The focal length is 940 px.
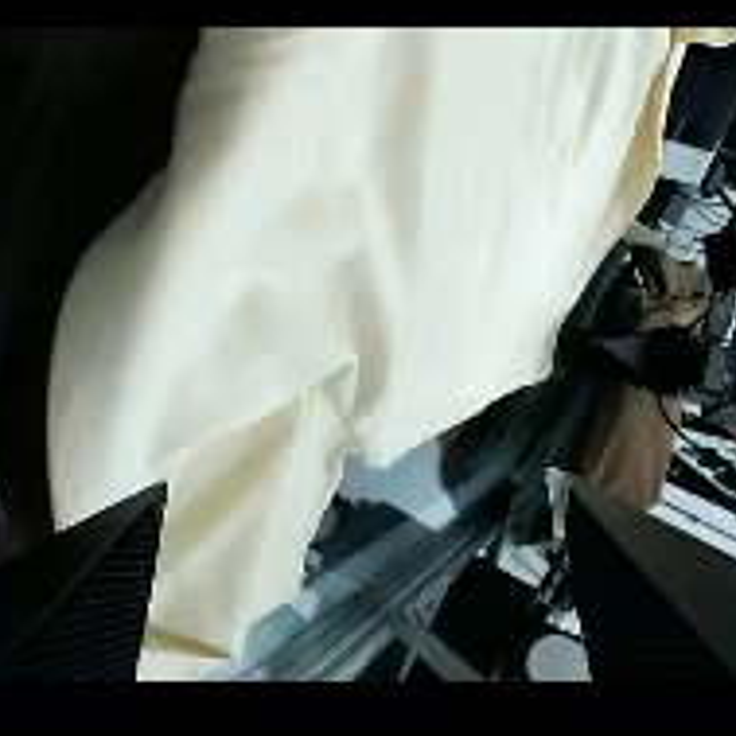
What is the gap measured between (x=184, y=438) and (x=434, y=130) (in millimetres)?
152

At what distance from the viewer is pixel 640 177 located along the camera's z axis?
683 millimetres

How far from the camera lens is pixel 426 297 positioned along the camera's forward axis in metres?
0.414

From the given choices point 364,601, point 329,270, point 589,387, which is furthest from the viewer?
point 589,387

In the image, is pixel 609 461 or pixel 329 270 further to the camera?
pixel 609 461

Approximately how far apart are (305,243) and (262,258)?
0.082ft

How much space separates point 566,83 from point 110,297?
12.30 inches

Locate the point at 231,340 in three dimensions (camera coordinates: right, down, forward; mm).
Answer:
(-39, -8, 266)

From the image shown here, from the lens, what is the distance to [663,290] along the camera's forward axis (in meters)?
0.943

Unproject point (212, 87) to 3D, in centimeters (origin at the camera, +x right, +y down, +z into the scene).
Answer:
(-3.6, -6.4, 21.3)

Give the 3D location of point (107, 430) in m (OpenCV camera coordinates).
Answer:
(-0.060, 0.014, 0.216)

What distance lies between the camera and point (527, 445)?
0.987m

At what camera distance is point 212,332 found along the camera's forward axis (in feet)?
0.830

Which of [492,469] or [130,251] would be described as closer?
[130,251]

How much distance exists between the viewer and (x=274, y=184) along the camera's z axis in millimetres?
253

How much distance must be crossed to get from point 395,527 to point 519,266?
0.738 feet

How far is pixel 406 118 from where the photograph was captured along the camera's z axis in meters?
0.313

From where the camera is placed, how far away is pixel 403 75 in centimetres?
29.6

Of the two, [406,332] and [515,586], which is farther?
[515,586]

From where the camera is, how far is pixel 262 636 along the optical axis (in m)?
0.500

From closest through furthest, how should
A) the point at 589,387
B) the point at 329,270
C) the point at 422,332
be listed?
1. the point at 329,270
2. the point at 422,332
3. the point at 589,387

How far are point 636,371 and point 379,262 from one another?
0.540 metres

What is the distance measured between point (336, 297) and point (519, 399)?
1.943 feet
